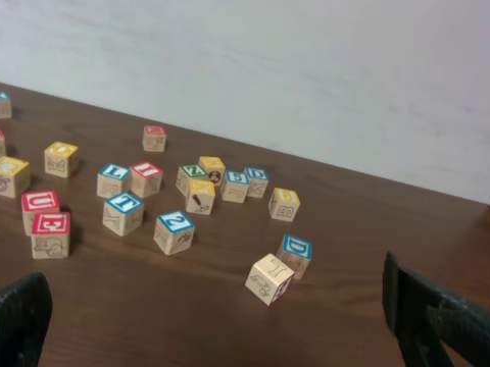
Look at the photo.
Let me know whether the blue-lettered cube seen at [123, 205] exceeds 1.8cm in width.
Yes
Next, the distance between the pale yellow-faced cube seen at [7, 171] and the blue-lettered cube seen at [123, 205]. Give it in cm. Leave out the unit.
12.6
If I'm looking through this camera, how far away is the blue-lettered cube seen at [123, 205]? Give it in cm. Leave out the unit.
33.8
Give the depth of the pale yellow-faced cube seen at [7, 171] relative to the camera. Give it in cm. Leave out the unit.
34.1
